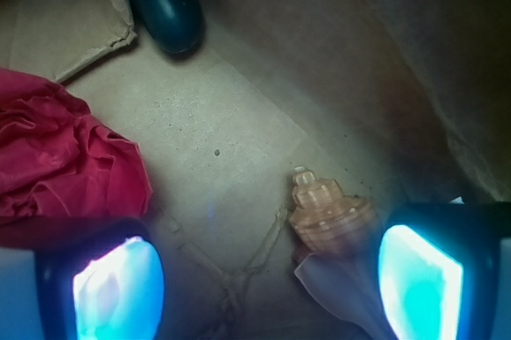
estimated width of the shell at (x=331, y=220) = 0.027 metres
